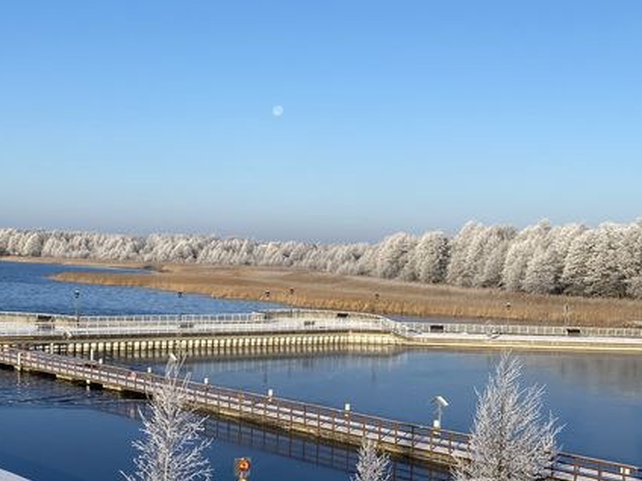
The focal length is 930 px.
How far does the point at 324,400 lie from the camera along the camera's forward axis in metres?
50.1

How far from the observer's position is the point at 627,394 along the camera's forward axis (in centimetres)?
5620

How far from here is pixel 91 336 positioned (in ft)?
208

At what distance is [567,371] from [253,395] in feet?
95.4

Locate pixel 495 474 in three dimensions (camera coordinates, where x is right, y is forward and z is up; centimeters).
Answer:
(456, 2403, -611)

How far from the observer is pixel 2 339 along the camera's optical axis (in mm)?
59039

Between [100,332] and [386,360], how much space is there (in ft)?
69.1

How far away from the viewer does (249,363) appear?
210ft

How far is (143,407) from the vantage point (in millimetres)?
43407

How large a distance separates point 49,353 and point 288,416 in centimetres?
2312

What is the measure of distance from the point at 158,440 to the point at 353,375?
4293cm

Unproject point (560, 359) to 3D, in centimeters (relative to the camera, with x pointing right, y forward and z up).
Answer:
(1861, 7298, -935)

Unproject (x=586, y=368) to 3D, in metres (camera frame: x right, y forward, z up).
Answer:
(19.17, 67.91, -9.36)

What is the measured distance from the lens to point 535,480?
26135 millimetres

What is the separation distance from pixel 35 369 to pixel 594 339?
4812cm

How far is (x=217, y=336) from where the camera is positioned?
229 ft

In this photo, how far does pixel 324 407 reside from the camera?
44333 millimetres
